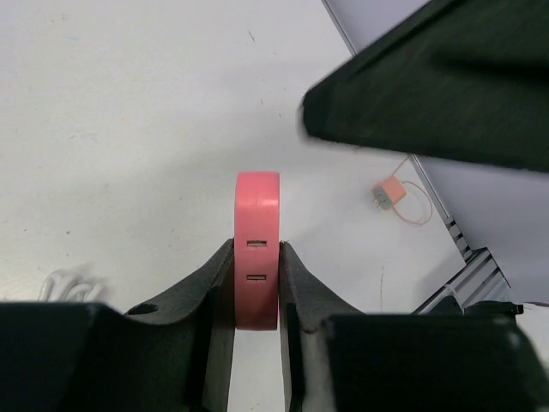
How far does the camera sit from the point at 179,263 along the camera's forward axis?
1.245 ft

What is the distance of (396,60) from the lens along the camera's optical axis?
7.9cm

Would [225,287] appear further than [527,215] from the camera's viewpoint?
No

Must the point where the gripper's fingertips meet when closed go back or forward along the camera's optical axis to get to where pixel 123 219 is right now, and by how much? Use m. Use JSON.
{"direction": "forward", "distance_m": 0.217}

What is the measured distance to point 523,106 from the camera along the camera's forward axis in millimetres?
74

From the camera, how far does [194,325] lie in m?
0.040

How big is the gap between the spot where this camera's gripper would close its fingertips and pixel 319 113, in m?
0.078

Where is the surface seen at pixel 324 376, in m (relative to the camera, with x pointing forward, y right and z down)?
(0.031, 0.005, 0.015)

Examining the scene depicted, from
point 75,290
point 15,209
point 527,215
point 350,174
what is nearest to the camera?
point 75,290

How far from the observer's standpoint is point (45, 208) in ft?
1.096

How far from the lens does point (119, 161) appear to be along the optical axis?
38.7 centimetres

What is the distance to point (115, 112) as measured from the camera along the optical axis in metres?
0.407

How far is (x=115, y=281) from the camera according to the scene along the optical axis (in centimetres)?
34.1

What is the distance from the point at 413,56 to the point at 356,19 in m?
0.801

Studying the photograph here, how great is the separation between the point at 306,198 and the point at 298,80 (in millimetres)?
231

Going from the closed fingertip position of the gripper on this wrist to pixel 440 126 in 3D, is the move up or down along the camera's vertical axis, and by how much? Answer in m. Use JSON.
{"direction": "up", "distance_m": 0.037}

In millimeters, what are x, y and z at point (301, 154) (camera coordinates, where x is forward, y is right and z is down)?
(533, 45, -86)

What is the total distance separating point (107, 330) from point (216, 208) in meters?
0.397

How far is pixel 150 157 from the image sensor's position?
0.408 metres

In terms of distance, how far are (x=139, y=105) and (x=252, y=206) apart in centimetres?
36.7

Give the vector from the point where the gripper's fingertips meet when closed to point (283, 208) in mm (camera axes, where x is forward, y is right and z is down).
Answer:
(329, 20, -18)

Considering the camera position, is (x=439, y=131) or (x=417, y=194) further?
(x=417, y=194)

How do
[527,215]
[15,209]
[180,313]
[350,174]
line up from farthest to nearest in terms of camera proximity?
1. [527,215]
2. [350,174]
3. [15,209]
4. [180,313]

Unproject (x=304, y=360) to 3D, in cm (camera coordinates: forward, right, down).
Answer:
(3.2, 0.3, 1.4)

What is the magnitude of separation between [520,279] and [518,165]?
0.747m

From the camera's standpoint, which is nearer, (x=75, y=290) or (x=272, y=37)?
(x=75, y=290)

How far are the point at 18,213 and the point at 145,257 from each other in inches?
4.95
